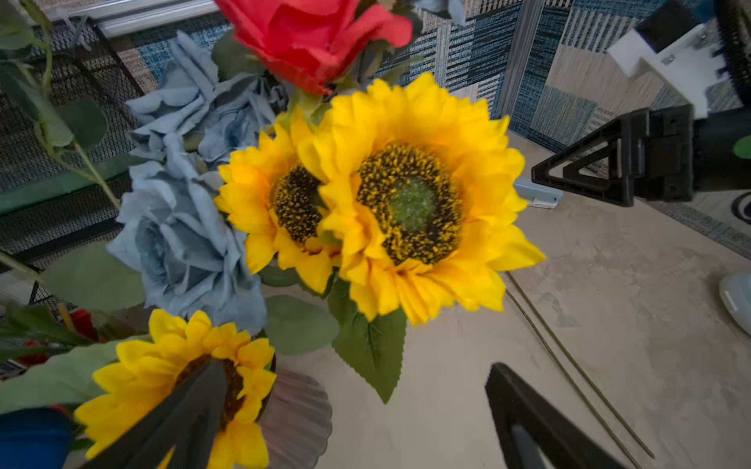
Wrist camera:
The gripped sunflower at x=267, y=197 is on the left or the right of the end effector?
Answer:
Confirmed: left.
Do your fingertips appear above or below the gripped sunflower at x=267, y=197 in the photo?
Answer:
In the photo, the fingertips are below the gripped sunflower at x=267, y=197.
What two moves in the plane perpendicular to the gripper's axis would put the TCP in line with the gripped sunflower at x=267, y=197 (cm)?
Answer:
The gripper should go 4.9 centimeters to the left and 4.0 centimeters up.
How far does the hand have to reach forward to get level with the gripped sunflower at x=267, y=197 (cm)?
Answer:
Roughly 6.4 centimeters ahead of the tips.
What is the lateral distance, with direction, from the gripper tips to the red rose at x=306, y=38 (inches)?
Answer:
Maybe 0.8 inches to the left.
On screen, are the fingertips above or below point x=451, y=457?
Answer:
The fingertips appear above point x=451, y=457 in the photo.
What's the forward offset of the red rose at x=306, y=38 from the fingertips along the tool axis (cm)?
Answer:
Estimated 5.2 centimeters.
